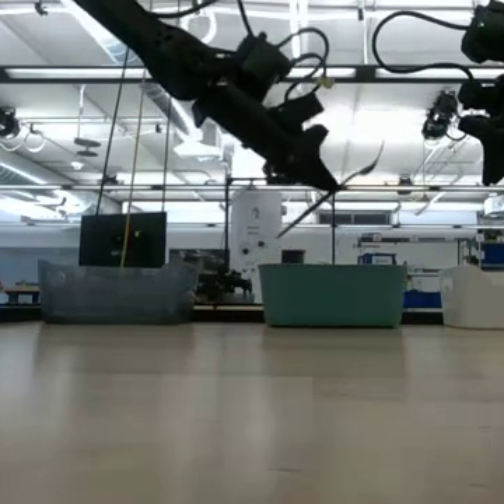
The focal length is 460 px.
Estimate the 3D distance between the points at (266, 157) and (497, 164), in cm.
31.5
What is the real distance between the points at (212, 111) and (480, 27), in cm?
36.8
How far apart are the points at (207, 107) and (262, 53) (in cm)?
10.9
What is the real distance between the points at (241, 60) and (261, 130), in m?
0.100
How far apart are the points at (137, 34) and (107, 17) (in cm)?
3.7
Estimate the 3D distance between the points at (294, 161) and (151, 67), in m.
0.212
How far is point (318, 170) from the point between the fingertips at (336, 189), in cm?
4.5
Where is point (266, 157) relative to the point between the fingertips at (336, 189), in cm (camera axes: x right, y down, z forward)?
-9.7, -3.7, -4.7
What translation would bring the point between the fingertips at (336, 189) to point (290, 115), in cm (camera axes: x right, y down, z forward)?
-6.4, -9.1, -5.6
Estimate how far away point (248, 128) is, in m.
0.591
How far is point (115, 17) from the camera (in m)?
0.515
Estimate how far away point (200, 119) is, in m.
0.573
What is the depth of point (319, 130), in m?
0.551
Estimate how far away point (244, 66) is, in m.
0.594
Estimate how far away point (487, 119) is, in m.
0.560
